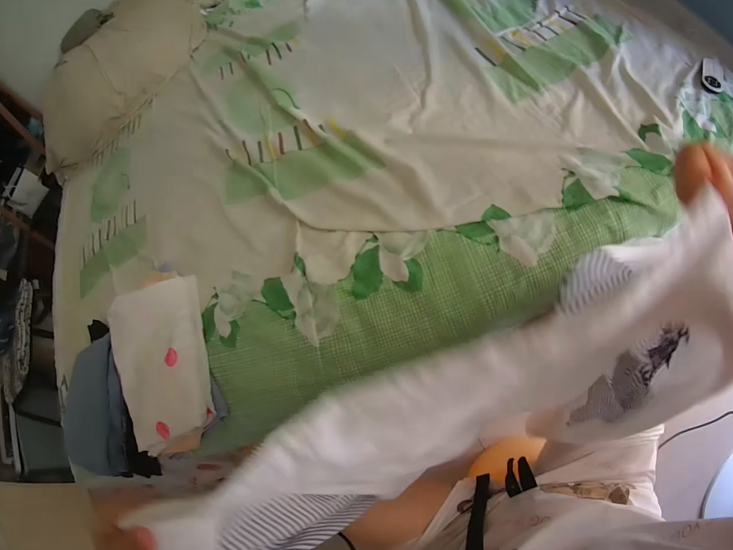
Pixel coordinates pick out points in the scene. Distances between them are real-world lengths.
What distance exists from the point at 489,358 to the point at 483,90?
1.751 ft

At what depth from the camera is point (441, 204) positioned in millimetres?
469

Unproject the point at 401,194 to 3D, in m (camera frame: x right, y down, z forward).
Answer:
(0.048, -0.112, 0.499)

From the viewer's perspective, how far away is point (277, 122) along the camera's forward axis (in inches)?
24.96

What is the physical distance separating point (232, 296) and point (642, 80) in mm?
760

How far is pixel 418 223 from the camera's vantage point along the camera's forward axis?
1.566 feet

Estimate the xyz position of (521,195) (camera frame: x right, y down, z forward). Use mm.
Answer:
(197, -103, 430)

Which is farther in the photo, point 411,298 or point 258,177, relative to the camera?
point 258,177

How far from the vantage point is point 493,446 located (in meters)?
0.74

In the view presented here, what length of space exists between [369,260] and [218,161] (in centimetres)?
39.9

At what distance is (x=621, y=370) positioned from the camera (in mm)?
269

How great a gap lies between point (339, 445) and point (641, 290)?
0.12 m

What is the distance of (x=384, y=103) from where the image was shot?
1.842 ft

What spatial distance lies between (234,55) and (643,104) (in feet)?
2.98

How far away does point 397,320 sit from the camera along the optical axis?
45.6 centimetres

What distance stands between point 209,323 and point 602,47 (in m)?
0.81

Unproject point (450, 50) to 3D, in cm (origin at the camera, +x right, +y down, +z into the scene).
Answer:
(13.9, -40.3, 55.1)

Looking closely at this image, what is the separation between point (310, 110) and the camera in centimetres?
61.6

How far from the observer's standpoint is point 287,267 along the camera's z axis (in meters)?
0.54
